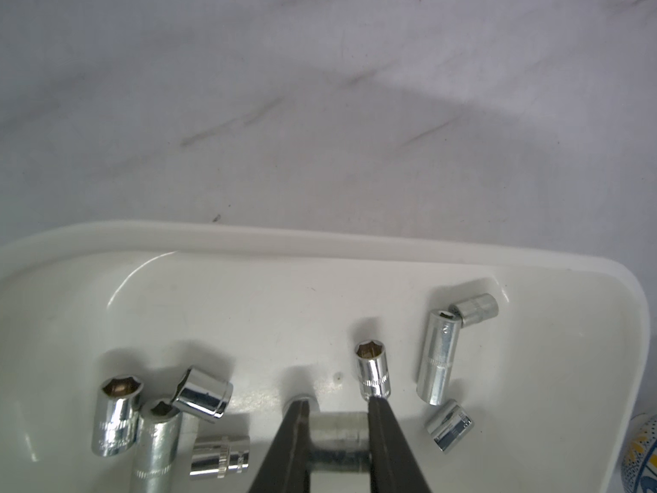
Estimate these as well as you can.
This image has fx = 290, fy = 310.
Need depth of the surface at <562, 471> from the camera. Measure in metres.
It's roughly 0.151 m from the lens.

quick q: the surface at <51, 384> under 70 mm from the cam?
nope

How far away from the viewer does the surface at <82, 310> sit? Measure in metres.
About 0.115 m from the camera.

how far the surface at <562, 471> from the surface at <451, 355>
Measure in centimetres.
Straight line: 8.0 cm.

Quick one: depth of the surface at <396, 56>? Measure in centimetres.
I'd say 13.1 cm.

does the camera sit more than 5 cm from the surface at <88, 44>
yep

